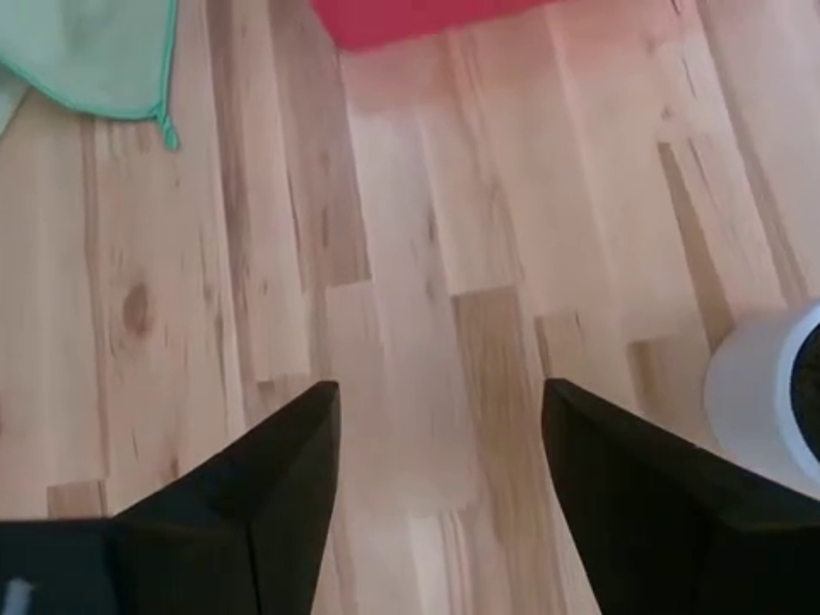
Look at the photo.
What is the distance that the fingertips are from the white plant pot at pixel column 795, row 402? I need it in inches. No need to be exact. Roughly 8 inches.
